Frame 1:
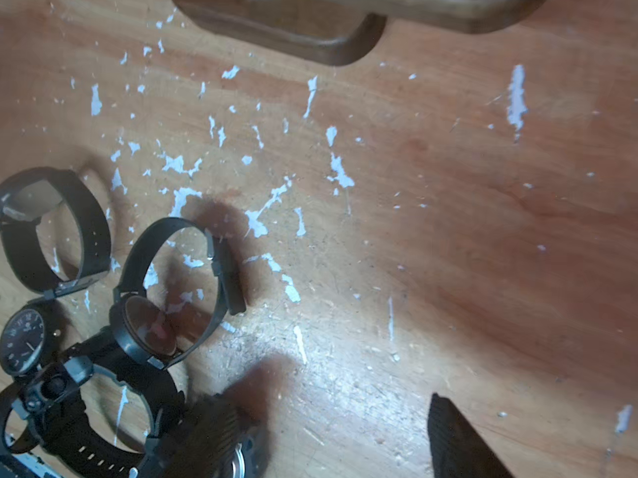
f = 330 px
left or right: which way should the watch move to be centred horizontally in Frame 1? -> Right.
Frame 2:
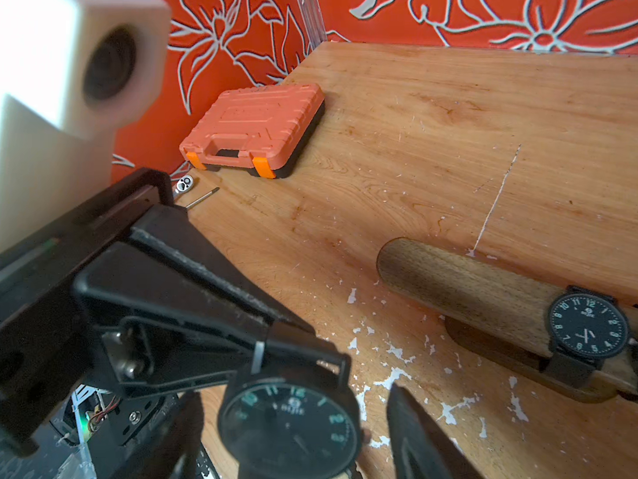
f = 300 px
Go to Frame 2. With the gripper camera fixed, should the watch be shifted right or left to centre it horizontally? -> Left.
